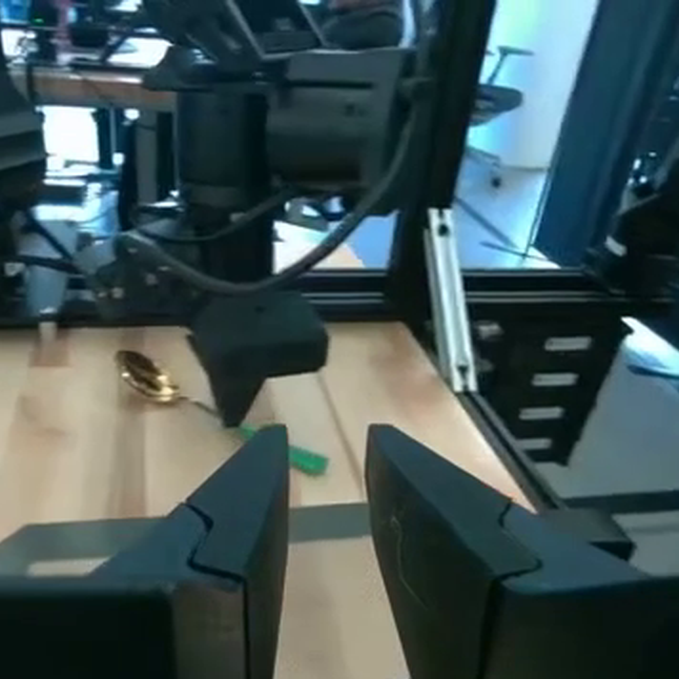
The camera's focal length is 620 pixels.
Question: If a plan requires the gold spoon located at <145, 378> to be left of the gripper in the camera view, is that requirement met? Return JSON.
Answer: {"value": "yes"}

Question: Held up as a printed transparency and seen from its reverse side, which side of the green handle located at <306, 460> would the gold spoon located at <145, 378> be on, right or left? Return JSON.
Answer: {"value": "right"}

